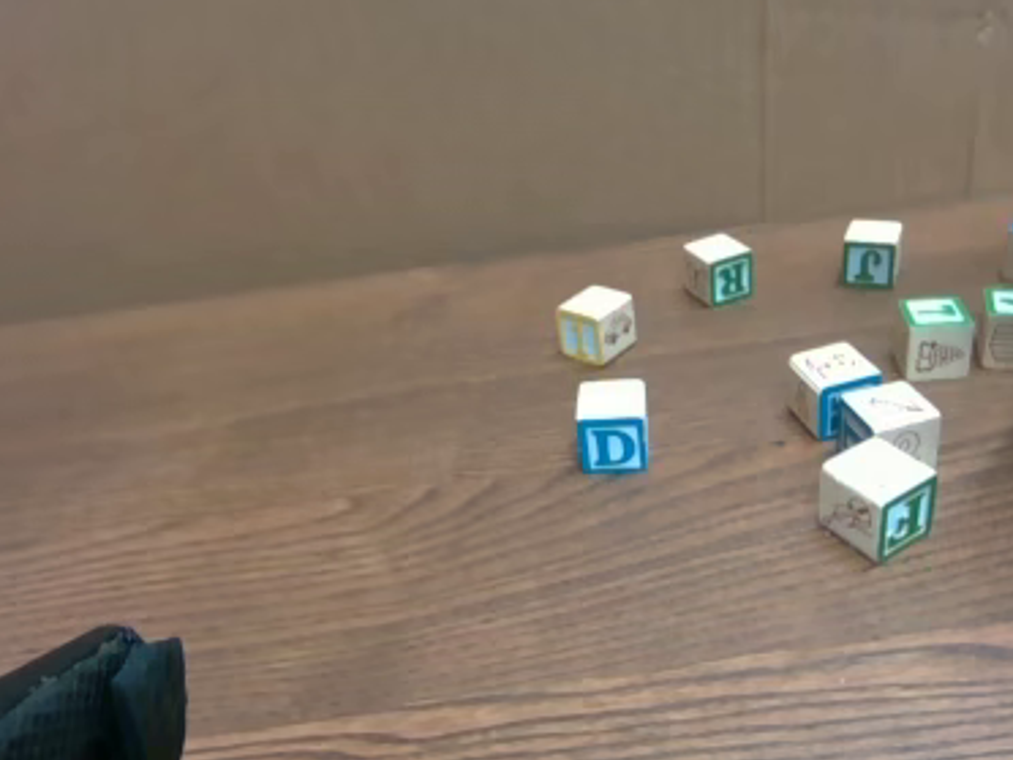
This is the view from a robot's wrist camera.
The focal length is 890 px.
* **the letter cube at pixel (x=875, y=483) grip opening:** 47 millimetres.
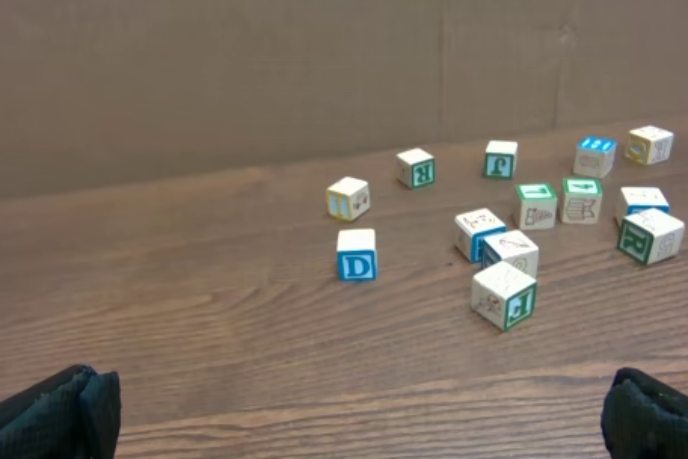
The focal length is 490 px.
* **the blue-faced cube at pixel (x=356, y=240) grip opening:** 30 millimetres.
